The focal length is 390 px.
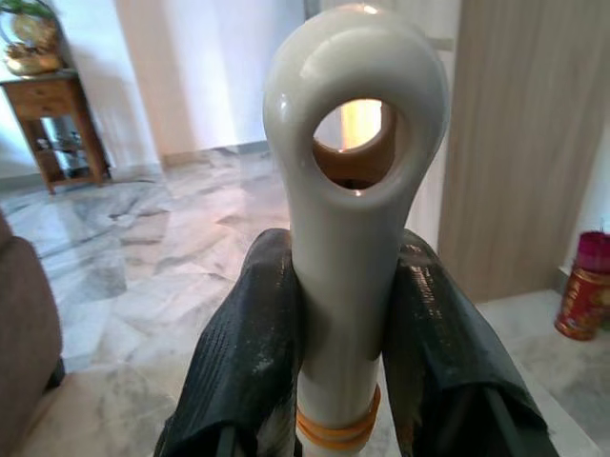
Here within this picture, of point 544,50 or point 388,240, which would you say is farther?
point 544,50

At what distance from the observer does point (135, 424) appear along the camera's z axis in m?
0.95

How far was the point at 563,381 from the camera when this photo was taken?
3.091 feet

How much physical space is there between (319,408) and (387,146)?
2.48 inches

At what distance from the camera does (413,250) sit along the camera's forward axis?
0.08m

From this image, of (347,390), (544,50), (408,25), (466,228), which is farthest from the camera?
(466,228)

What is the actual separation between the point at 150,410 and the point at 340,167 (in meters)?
1.10

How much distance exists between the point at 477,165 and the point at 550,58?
0.27 meters

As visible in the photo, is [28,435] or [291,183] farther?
[28,435]

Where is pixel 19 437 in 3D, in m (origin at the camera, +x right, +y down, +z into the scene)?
(-0.673, 0.484, 0.904)

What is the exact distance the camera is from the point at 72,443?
915 millimetres

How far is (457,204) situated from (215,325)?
101.9 cm

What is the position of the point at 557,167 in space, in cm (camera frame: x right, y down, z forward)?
(63.6, -16.0, 98.9)

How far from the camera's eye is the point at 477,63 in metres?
0.85

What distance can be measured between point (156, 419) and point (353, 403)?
1039mm

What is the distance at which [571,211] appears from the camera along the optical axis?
1.07 metres

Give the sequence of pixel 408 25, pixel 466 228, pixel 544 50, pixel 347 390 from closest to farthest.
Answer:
pixel 408 25
pixel 347 390
pixel 544 50
pixel 466 228

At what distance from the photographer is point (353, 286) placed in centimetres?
6.9

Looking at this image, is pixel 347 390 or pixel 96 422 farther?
pixel 96 422

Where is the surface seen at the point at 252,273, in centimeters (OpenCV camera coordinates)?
(-1.1, 0.8, 7.3)

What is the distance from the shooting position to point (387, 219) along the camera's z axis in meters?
0.06

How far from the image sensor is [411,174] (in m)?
0.06

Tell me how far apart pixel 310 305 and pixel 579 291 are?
1.17 metres
